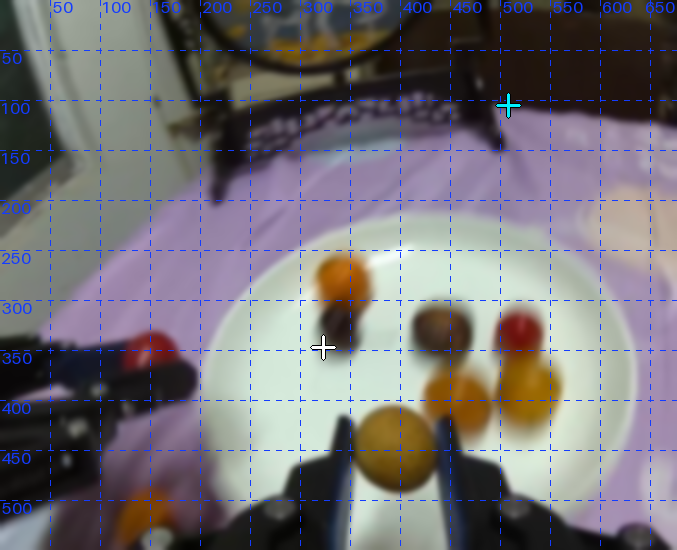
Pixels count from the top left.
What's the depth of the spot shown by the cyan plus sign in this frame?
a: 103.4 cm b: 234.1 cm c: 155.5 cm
a
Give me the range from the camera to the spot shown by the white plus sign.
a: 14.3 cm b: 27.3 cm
b
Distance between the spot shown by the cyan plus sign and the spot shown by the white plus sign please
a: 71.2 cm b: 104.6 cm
b
